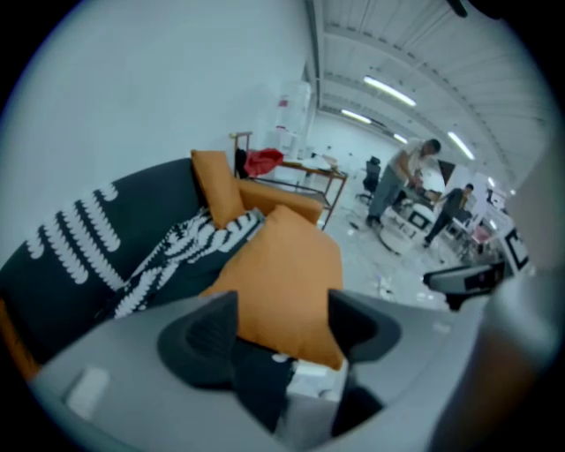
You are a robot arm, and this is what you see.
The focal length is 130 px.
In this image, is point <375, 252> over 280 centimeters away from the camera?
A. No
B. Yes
A
